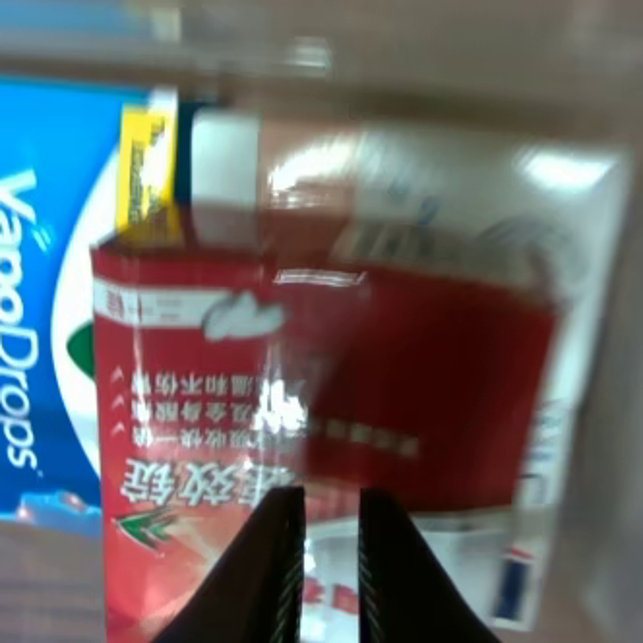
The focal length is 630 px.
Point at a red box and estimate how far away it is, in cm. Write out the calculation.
Location: (322, 345)
Endpoints: (98, 427), (534, 408)
Size in pixels = sqrt((534 - 98)^2 + (427 - 408)^2) = 436 px
Physical size ≈ 6.8 cm
Depth = focal length * physical size / size in pixels = 630 * 6.8 / 436 = 9.8 cm
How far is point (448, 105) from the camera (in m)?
0.150
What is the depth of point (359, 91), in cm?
15.3
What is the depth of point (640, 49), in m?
0.141
